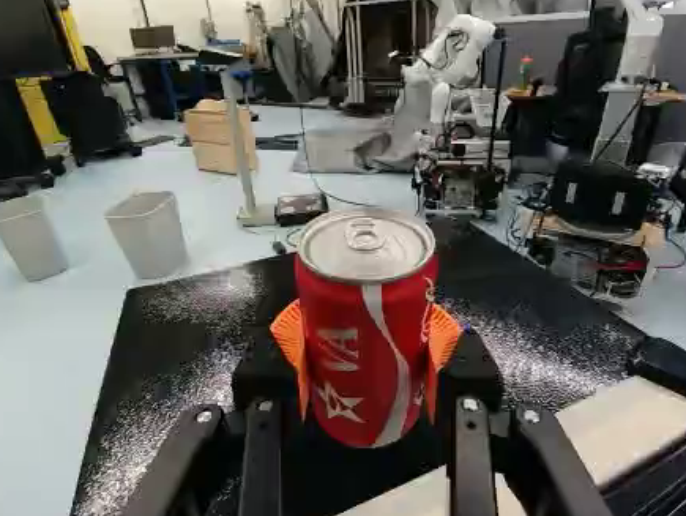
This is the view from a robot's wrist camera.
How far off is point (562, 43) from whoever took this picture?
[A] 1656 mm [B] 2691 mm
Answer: [B]
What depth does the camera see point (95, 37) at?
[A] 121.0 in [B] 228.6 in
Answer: [B]
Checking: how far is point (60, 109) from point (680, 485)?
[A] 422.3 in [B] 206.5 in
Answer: [B]
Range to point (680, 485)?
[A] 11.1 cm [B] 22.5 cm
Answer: [B]
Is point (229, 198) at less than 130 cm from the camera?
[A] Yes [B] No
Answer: [B]
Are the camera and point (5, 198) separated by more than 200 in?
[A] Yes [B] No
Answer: [B]
